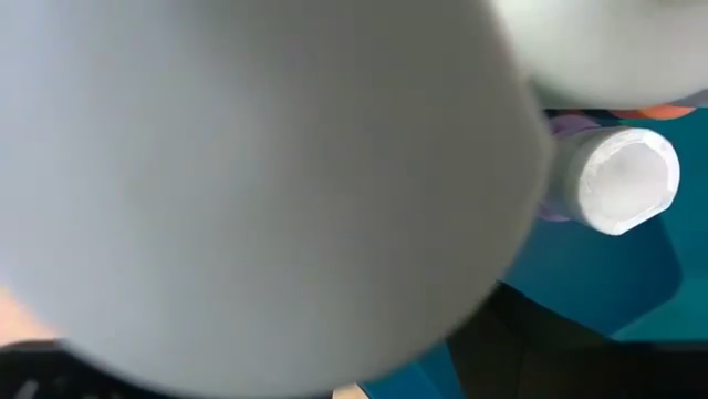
| closer to viewer the spot at 651,353 vs the white cap at pixel 615,182 | the spot at 651,353 |
| camera depth of the spot at 540,253 | 20.4 cm |
| the spot at 665,327 z-depth | 21.7 cm |
| depth at the spot at 663,155 | 8.7 cm |
